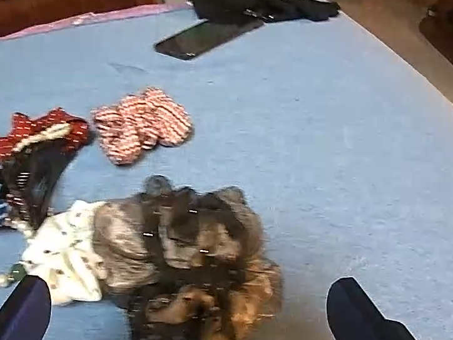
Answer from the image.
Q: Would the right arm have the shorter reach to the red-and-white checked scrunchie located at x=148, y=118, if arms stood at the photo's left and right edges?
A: no
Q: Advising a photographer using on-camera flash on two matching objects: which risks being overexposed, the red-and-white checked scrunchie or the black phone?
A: the red-and-white checked scrunchie
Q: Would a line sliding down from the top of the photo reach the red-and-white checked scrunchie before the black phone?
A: no
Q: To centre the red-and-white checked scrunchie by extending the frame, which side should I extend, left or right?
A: left
